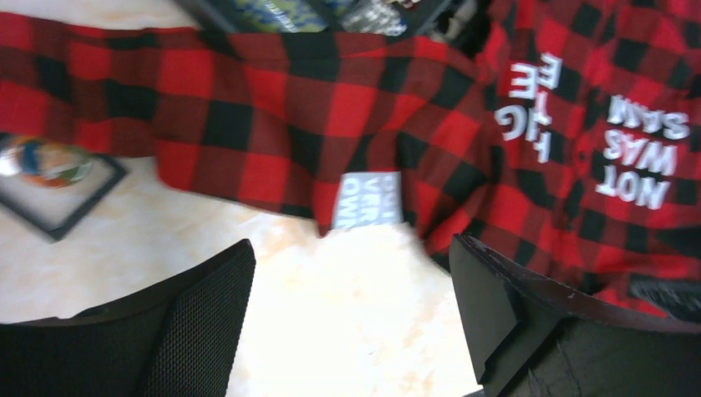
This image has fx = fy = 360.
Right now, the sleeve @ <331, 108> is 5.7 inches from the gripper tips.
